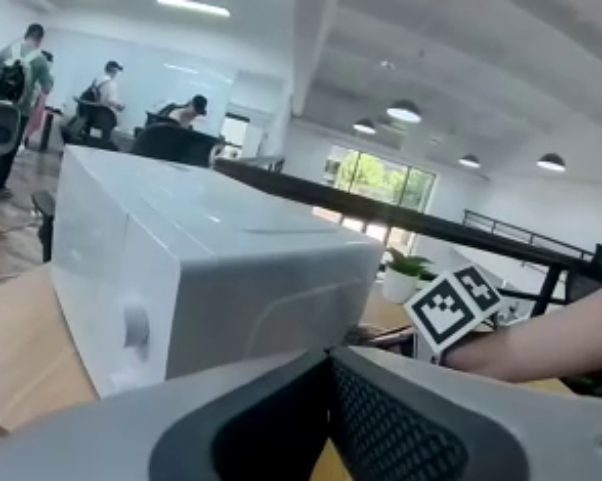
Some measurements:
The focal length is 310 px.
Could you estimate how far the microwave at 201,267 is from the camera? Give it in metres.
=> Looking through the camera, the microwave at 201,267 is about 0.20 m away.
What's the range from the camera to the point at 410,33? Give it in metres.
=> Seen from the camera, the point at 410,33 lies at a depth of 3.80 m.
Guess how far the point at 285,97 is from the lens. Give it in metres.
=> As far as I can tell, the point at 285,97 is 4.98 m from the camera.
What distance separates the microwave at 201,267 from the point at 285,97? Give it in metres.
=> The microwave at 201,267 and the point at 285,97 sit about 5.39 m from each other.
Judge whether the point at 519,267 lies more than 10 m away from the camera. Answer yes or no.
=> no
Is the point at 549,23 nearer than 1.1 m to the camera or not? Answer yes or no.
=> no
how far away is the point at 445,91 from the camera in this shot
Give it in metres.
=> The image puts the point at 445,91 at a depth of 5.00 m.
